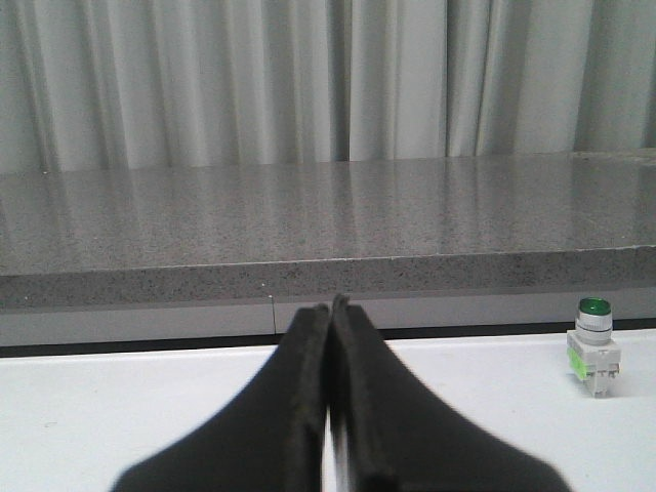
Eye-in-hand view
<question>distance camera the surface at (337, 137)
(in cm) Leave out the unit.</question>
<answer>114.2</answer>
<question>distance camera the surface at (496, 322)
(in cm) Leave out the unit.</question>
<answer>54.5</answer>
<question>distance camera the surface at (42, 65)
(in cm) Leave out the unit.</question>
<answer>107.5</answer>
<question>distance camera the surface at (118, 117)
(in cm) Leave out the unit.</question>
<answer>111.9</answer>
